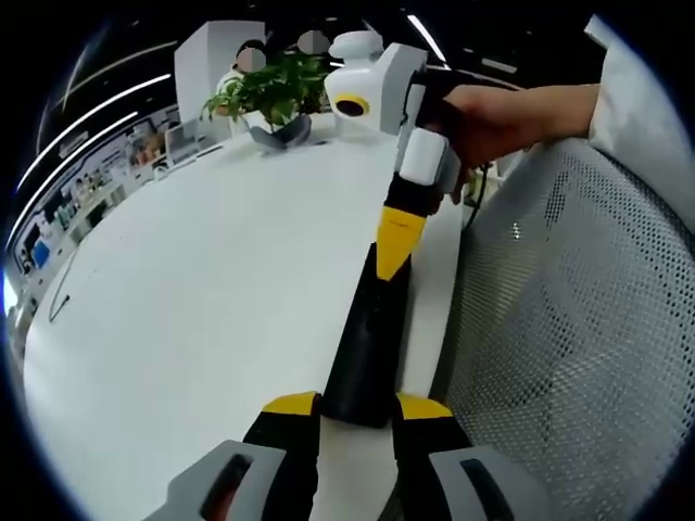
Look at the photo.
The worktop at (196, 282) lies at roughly 193 millimeters from the camera.
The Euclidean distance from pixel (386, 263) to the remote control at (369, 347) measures 53 millimeters.
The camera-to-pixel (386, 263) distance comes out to 143 millimeters.
